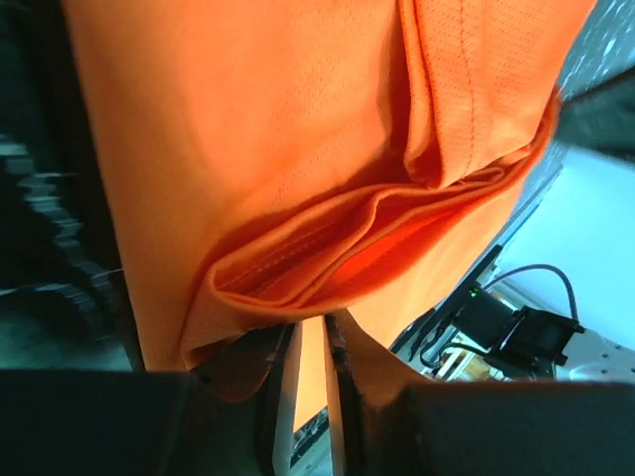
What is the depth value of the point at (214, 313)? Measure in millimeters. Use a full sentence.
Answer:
In this image, the depth of the point at (214, 313) is roughly 102 mm.
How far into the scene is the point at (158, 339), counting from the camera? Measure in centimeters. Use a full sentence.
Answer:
In this image, the depth of the point at (158, 339) is roughly 10.3 cm.
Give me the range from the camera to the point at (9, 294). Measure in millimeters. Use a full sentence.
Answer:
Measured from the camera, the point at (9, 294) is 71 mm away.
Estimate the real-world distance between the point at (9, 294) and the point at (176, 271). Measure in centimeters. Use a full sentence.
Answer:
The distance from the point at (9, 294) to the point at (176, 271) is 3.1 cm.
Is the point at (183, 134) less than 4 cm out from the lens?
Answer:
no
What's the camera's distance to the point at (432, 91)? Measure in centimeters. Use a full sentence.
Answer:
The point at (432, 91) is at a depth of 12.1 cm.
